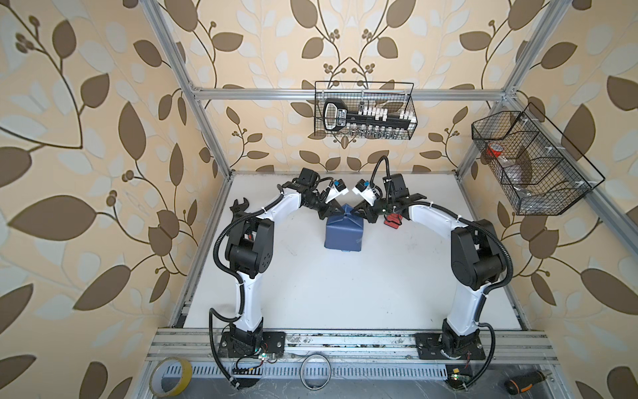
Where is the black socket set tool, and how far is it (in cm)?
(365, 122), 86.9 cm
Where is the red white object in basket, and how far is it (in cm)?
(493, 148), 89.9 cm
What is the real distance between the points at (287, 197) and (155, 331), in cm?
62.4
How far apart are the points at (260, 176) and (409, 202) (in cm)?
78.7
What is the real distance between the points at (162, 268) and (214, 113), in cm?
62.3
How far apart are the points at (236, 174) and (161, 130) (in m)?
0.46
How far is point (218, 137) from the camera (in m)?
1.11
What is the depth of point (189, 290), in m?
0.91
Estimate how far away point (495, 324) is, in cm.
68.2
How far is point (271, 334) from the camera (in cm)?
77.4
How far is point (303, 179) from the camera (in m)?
0.80
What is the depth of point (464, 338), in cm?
63.3
